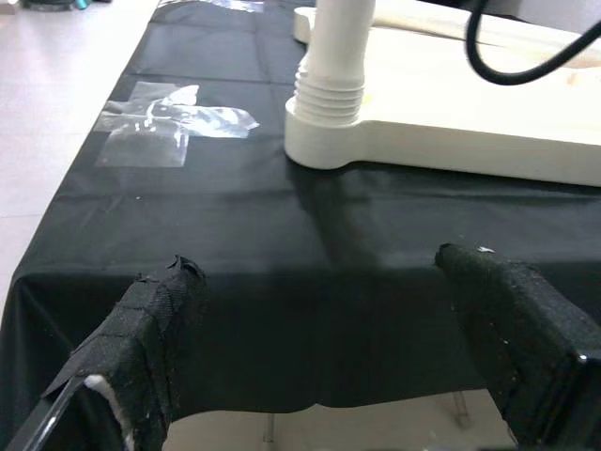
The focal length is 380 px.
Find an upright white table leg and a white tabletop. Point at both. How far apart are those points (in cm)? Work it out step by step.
Upright white table leg: at (334, 46), depth ≈ 25.1 cm
White tabletop: at (450, 140), depth ≈ 29.6 cm
Gap in the image plane ≈ 10.8 cm
Depth gap = 29.6 - 25.1 = 4.5 cm
Straight-line distance = √(gap in the image plane² + depth gap²) = √(10.8² + 4.5²) = 11.7 cm
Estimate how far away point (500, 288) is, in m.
0.076
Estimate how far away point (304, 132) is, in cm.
28.2
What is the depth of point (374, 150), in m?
0.305
